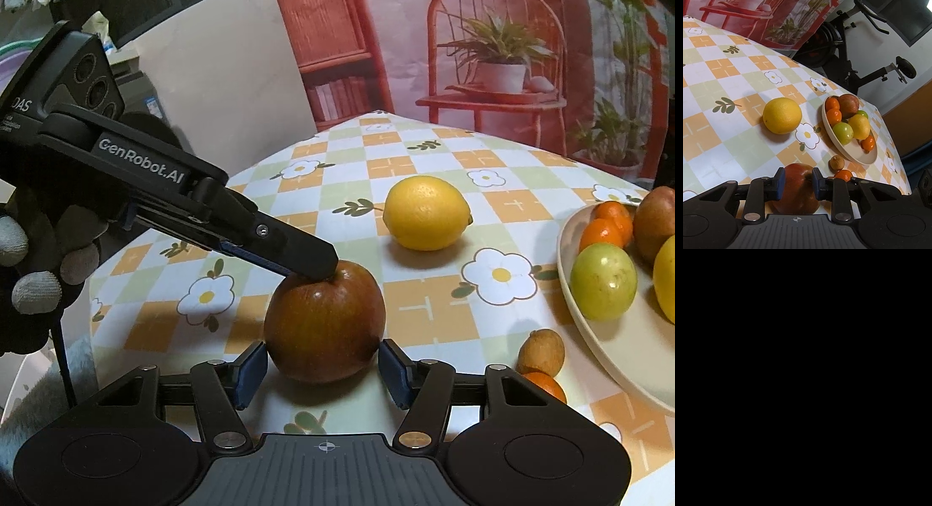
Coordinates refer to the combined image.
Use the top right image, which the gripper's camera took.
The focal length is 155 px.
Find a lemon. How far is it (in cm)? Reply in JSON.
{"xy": [782, 115], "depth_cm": 20.7}
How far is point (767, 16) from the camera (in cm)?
68.0
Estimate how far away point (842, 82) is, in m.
1.236
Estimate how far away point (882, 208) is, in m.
0.062
